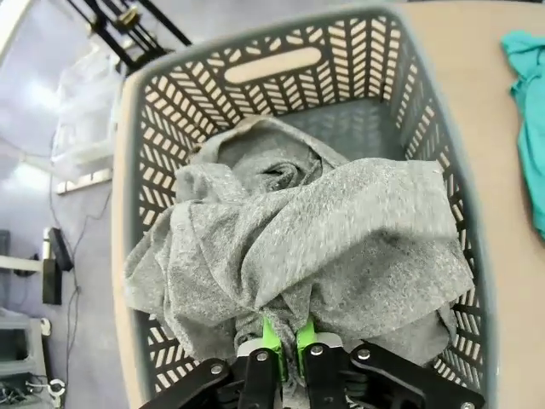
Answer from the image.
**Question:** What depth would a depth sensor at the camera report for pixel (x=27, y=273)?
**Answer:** 4.9 feet

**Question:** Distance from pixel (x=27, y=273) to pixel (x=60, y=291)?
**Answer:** 1.3 feet

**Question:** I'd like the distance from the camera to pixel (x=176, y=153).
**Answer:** 0.9 feet

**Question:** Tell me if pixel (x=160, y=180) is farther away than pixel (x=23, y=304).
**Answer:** no

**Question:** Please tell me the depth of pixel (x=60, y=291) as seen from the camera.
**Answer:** 4.6 feet

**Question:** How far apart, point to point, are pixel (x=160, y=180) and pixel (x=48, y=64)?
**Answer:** 9.1 feet

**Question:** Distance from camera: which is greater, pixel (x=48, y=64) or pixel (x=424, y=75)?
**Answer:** pixel (x=48, y=64)

